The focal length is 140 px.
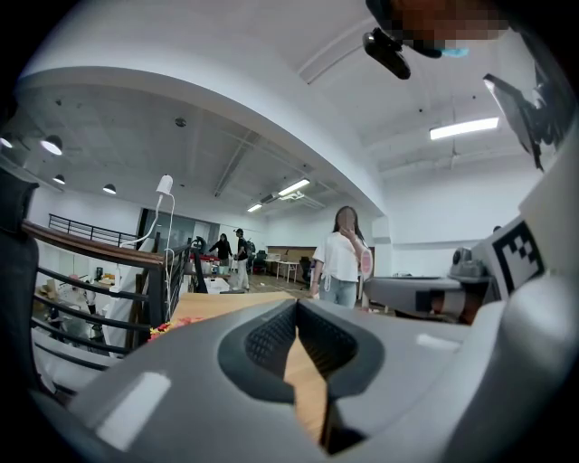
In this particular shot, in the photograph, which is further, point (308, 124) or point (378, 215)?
point (378, 215)

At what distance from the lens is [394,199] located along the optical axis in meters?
2.840

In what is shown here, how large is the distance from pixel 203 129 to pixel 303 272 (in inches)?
180.58

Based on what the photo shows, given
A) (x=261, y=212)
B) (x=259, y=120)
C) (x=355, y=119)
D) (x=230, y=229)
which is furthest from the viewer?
(x=261, y=212)

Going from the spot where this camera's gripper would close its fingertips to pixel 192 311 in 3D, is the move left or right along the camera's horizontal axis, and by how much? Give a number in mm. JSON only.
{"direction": "left", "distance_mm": 495}

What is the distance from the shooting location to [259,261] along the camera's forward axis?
204.55 inches

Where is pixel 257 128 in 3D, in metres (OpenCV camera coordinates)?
(-0.311, -0.907, 1.032)

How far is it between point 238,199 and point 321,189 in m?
3.276

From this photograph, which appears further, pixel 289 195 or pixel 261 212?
pixel 261 212

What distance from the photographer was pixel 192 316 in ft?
1.552

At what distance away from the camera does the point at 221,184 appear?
13.745 ft

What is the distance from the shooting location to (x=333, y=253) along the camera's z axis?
3.910ft

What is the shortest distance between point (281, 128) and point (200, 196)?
4669mm

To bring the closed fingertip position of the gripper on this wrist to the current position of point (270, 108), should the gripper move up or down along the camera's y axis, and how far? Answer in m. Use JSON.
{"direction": "up", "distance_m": 1.148}

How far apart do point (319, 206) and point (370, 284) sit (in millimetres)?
4506

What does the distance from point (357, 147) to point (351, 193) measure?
0.974 m

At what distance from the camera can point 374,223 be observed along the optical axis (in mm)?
3066

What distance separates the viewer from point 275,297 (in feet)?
3.242

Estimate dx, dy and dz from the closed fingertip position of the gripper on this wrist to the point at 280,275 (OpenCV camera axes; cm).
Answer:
(-48.1, 167.9, 496.9)

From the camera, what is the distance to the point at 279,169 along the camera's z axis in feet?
11.686

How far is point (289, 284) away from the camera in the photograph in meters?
4.199

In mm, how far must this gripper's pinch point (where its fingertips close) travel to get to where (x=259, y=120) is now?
1322

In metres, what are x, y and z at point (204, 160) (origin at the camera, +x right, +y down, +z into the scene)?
(-2.455, -1.948, 3.167)

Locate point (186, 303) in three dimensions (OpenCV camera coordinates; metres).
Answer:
(-0.572, 0.397, 0.579)

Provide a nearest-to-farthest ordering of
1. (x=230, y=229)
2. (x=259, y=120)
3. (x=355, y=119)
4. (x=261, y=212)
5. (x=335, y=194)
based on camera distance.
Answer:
(x=259, y=120)
(x=355, y=119)
(x=335, y=194)
(x=230, y=229)
(x=261, y=212)

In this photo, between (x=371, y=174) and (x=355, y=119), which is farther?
(x=371, y=174)

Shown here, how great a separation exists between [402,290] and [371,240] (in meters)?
3.730
